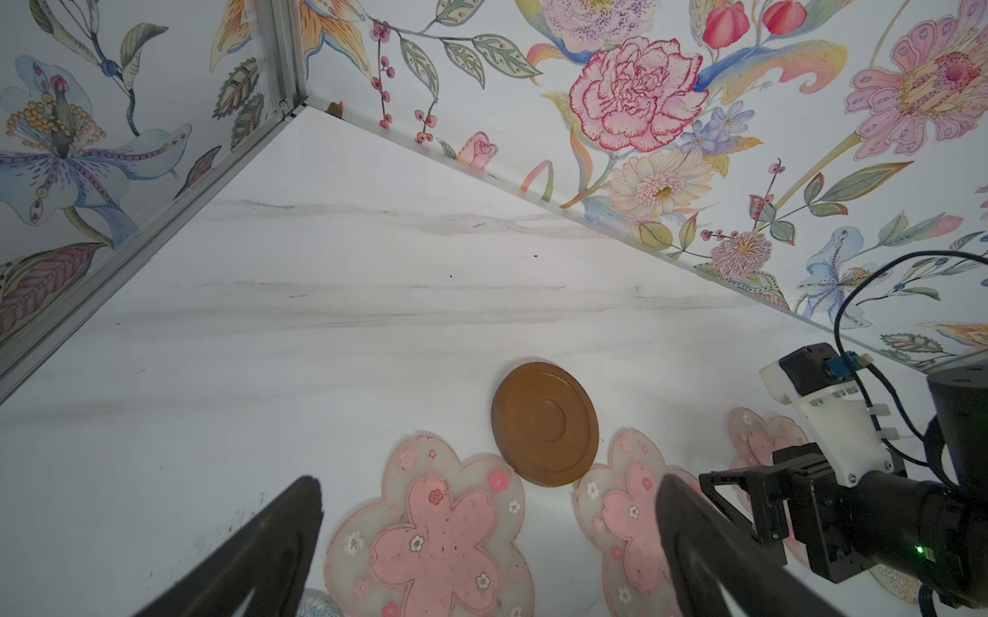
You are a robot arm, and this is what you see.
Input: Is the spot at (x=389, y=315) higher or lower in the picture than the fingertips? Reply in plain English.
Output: In the picture, the spot at (x=389, y=315) appears higher than the fingertips.
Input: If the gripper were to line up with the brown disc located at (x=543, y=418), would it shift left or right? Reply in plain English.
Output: Relative to the end effector, the brown disc located at (x=543, y=418) falls on the right.
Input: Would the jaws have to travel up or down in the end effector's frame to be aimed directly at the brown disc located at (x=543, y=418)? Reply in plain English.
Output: For pointing at the brown disc located at (x=543, y=418), the required vertical shift in the gripper frame is down.
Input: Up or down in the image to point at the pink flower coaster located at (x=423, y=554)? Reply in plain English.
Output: In the gripper's camera frame, the direction toward the pink flower coaster located at (x=423, y=554) is down.
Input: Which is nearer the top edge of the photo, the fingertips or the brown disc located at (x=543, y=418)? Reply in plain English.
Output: The brown disc located at (x=543, y=418) is nearer the top of the photo than the fingertips.
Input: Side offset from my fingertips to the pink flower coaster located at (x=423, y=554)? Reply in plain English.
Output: Relative to the jaws, the side-to-side position of the pink flower coaster located at (x=423, y=554) is 4.7cm left.
